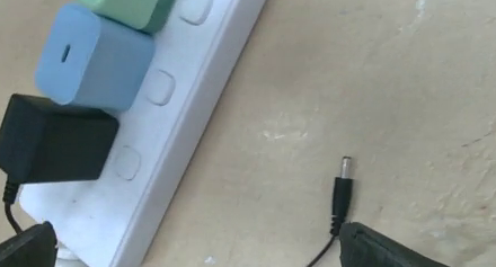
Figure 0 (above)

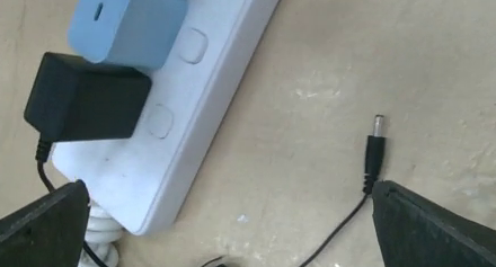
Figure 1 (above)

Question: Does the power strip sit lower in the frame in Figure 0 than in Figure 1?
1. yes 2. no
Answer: 1

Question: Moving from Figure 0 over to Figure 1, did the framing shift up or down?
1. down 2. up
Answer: 1

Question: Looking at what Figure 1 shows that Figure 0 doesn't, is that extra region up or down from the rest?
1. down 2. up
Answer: 1

